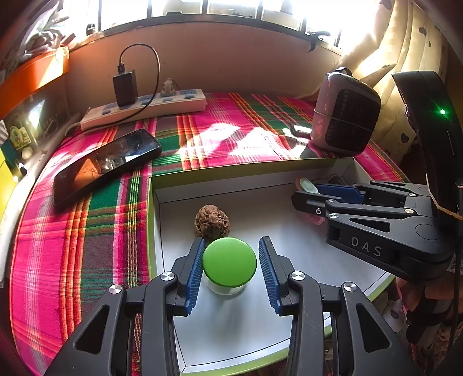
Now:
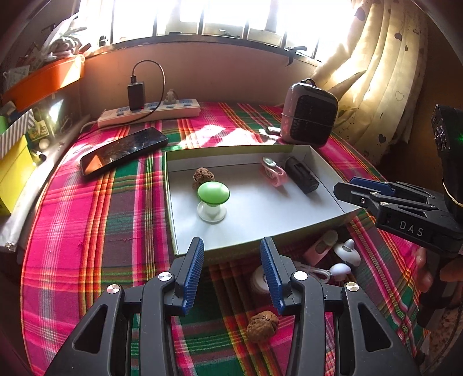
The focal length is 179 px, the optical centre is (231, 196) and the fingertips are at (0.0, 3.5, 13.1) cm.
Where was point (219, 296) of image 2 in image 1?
out of view
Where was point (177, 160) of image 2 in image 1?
[172, 188]
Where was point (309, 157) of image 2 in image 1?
[351, 173]
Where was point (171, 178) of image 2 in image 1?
[163, 218]
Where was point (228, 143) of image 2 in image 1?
[246, 150]
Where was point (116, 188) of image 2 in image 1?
[90, 228]
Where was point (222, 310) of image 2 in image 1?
out of view
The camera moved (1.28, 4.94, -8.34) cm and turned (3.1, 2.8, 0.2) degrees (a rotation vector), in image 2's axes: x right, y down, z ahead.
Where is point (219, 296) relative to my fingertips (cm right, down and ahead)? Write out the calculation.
In image 1: out of view, so can't triangulate
Depth by eye ≈ 14.2 cm
Right of the camera ≈ -1.1 cm
Down from the camera ≈ 8.9 cm
From the fingertips = (right, down, depth) - fingertips = (-1.1, 8.9, 14.2) - (0.0, 3.5, 13.1) = (-1.1, 5.4, 1.1) cm
Between the fingers? no
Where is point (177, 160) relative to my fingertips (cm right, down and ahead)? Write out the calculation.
In image 1: (172, 188)
Lens distortion: small
Without the rotation = (172, 188) rotated by (-3.1, -2.8, -0.2) degrees = (162, 198)
Disparity in y = 198 - 160 = 38 px
Pixels from centre = 198 - 196 = 2 px
Depth = (focal length × move down - pixels from centre × move ahead) / disparity = (179 × 4.94 - 2 × (-8.34)) / 38 = (884.26 - (-16.68)) / 38 = 900.94 / 38 = 23.7 cm
Right of the camera ≈ -7.5 cm
Down from the camera ≈ -5.0 cm
From the fingertips = (right, down, depth) - fingertips = (-7.5, -5.0, 23.7) - (0.0, 3.5, 13.1) = (-7.5, -8.5, 10.6) cm
Between the fingers? no
